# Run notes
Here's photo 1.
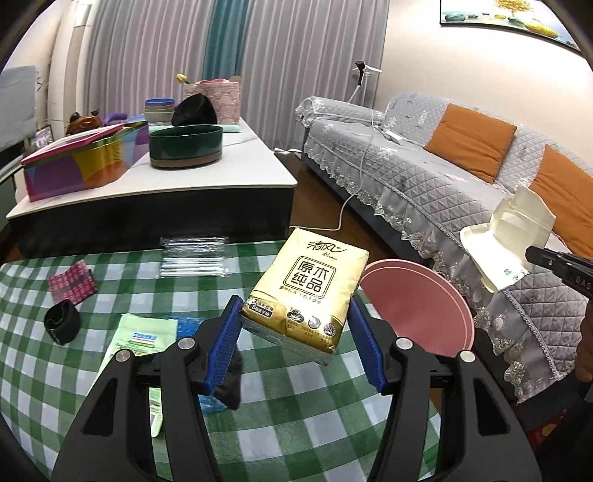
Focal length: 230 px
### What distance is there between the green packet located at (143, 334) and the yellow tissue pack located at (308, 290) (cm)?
19.5 centimetres

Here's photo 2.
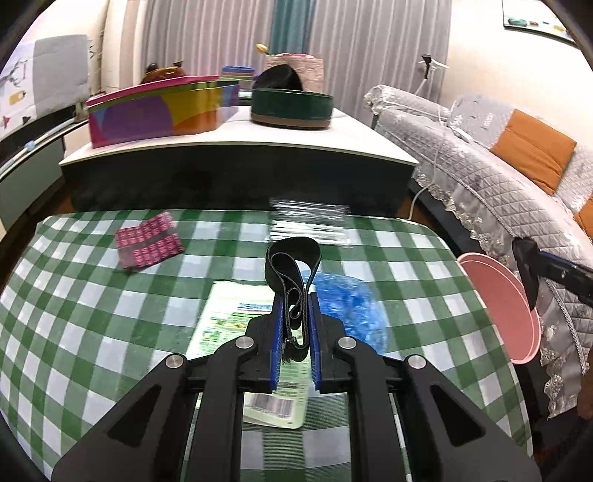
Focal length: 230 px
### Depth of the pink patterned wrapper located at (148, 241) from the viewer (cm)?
21.9 centimetres

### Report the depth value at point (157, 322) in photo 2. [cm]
16.7 centimetres

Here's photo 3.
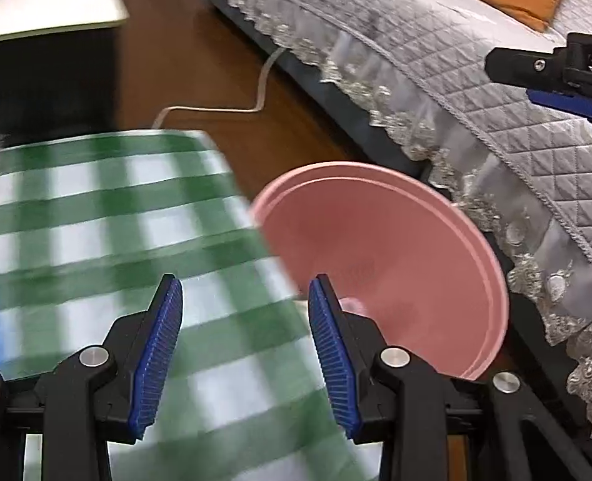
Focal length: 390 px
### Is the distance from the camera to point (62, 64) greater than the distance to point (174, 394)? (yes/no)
yes

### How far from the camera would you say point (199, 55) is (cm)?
108.1 centimetres

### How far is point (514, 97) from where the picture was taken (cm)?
47.3 centimetres

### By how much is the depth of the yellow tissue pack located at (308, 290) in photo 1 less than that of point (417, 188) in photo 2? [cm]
89.8 centimetres

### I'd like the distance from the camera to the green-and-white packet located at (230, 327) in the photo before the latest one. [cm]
17.5 centimetres

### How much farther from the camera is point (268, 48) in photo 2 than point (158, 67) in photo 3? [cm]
43.0 centimetres

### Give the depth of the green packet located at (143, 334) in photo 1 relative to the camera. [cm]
18.5 centimetres

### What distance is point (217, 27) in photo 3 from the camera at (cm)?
127.7 centimetres

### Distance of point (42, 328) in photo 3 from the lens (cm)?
16.9 centimetres

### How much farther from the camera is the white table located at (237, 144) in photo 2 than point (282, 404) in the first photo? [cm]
8.1 centimetres

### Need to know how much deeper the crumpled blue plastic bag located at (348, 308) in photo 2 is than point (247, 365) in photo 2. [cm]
12.1 centimetres

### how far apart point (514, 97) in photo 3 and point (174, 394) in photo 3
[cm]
56.0 centimetres

